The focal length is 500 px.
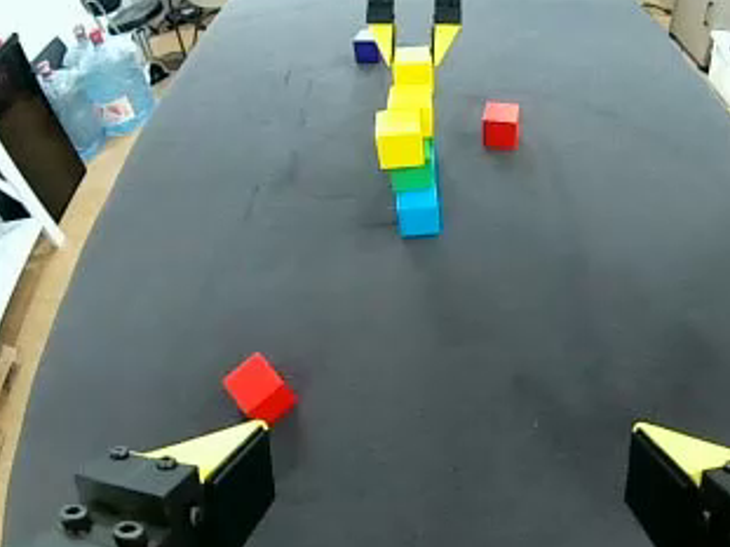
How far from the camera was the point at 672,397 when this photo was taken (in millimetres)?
261

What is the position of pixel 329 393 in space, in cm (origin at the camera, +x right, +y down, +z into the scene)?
(-2.4, 7.7, 31.3)

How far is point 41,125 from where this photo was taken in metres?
1.59

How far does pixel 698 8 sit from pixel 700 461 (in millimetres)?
2399

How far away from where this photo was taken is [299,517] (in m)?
0.27

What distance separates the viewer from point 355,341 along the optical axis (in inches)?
13.10

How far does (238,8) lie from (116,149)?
152.4cm

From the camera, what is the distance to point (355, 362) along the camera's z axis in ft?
1.06

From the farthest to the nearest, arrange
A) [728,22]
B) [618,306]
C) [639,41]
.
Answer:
[728,22]
[639,41]
[618,306]

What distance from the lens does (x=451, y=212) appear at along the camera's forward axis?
388 mm

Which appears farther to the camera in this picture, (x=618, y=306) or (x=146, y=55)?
(x=146, y=55)

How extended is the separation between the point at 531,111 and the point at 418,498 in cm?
37.3

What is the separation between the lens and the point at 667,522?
7.4 centimetres

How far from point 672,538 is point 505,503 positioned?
19.5cm

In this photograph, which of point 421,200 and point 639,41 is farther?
point 639,41

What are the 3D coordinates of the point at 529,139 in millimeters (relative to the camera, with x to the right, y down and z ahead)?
(150, -124, 428)

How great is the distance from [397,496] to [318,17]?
0.65 meters

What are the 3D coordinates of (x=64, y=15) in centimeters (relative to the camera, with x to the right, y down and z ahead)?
(-167.9, -131.5, 202.5)

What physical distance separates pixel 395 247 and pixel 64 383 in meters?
0.30

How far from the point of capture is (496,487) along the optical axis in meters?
0.26

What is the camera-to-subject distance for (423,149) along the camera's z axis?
0.33 metres

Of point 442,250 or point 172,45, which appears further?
point 172,45

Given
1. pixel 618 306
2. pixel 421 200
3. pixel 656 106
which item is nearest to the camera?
pixel 618 306
